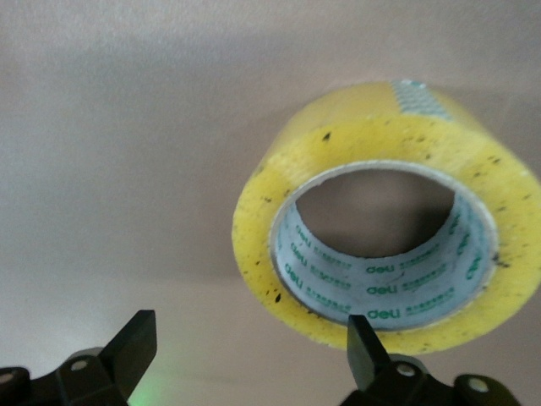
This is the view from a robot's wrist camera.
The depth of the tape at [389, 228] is 17 cm.
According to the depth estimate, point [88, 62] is 16 cm from the camera.
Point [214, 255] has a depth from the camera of 20 cm.
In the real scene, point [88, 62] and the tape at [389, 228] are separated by 17 cm, point to point.
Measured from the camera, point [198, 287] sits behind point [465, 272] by 9 cm.
